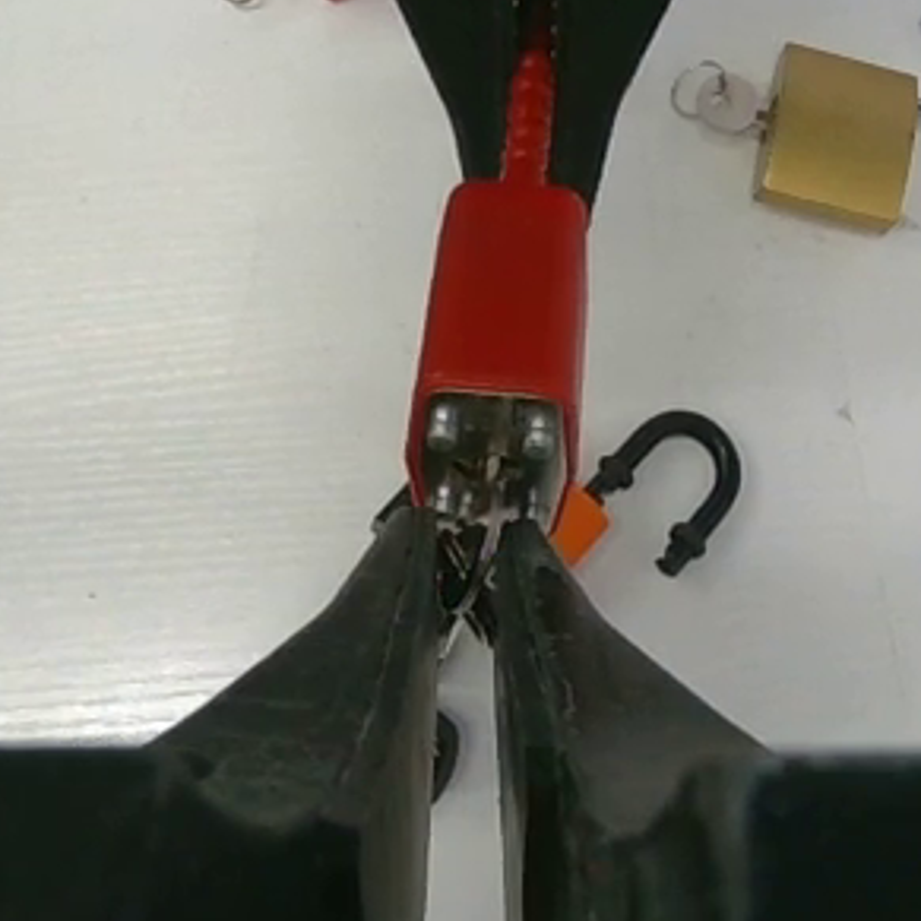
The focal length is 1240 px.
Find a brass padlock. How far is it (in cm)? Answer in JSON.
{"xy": [837, 125], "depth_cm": 34.4}
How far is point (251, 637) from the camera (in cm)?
31.0
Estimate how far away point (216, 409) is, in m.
0.324
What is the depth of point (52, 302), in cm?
32.8
